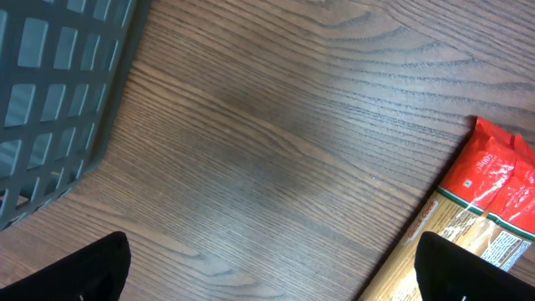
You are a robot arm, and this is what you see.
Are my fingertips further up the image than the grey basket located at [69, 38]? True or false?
False
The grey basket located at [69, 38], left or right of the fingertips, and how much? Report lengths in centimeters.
Left: 12.1cm
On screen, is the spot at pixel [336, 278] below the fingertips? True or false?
True
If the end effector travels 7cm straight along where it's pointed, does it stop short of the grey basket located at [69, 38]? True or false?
True
